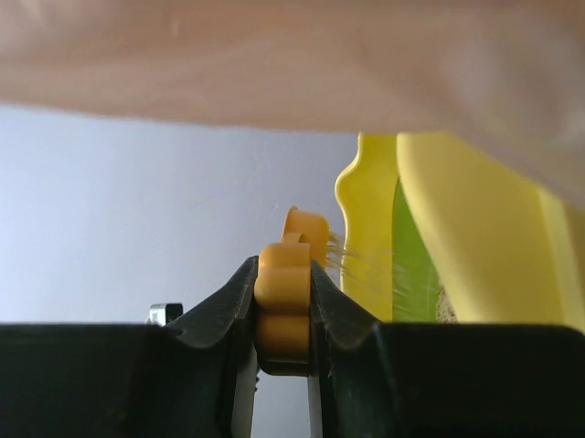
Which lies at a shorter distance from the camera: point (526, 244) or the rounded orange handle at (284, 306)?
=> the rounded orange handle at (284, 306)
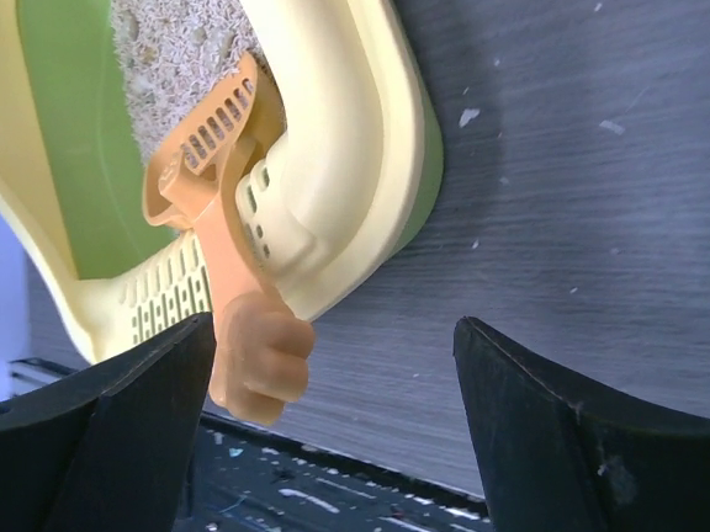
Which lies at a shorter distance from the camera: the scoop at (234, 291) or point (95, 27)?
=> the scoop at (234, 291)
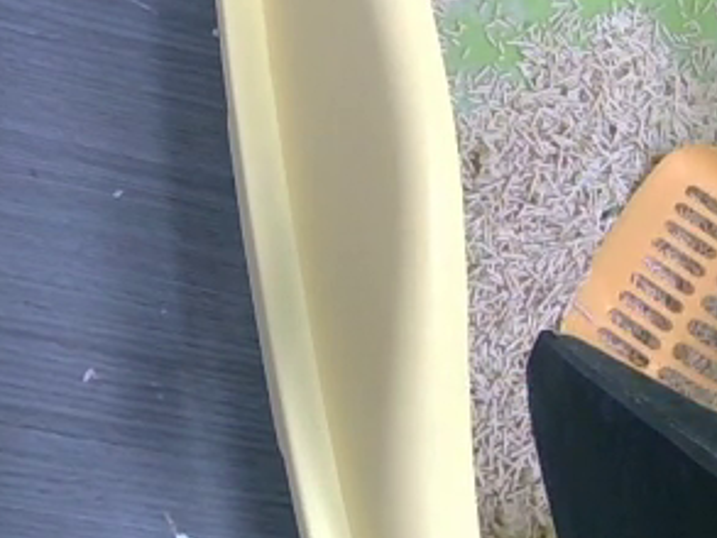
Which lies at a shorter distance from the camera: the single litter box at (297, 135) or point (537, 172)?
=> the single litter box at (297, 135)
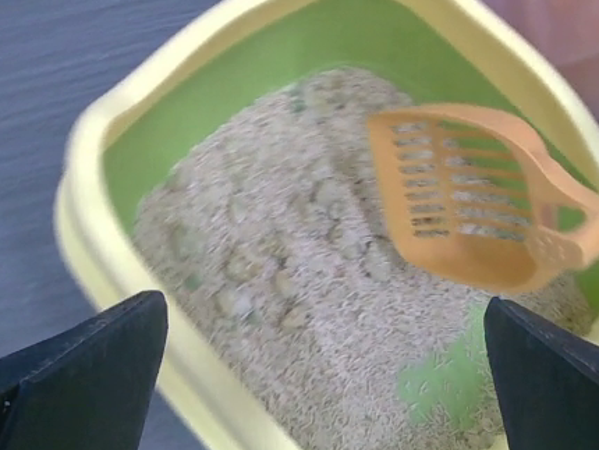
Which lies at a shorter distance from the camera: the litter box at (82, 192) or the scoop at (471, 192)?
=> the litter box
